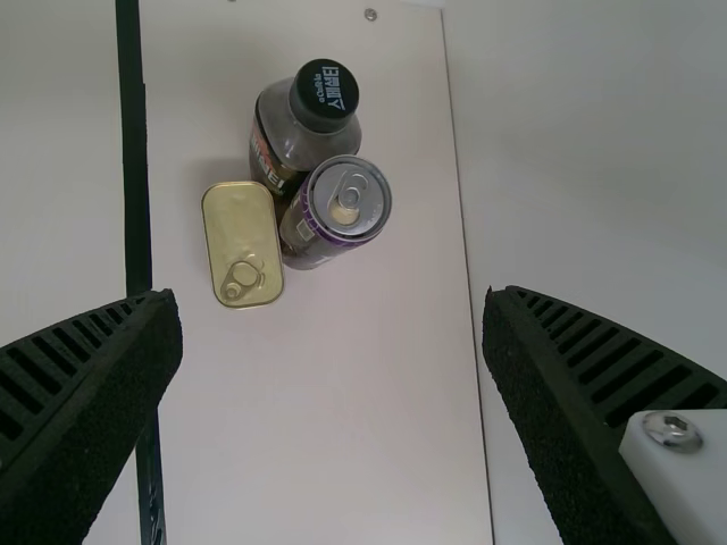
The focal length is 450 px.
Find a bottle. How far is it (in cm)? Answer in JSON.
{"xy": [307, 125], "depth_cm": 27.1}
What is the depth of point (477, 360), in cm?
46.1
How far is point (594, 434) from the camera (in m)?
0.07
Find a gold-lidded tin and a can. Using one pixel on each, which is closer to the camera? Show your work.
Gold-lidded tin: pixel (239, 212), depth ≈ 35.2 cm
Can: pixel (339, 210), depth ≈ 27.3 cm
Comparison: 27.3 < 35.2
Answer: can
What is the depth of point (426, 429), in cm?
43.4
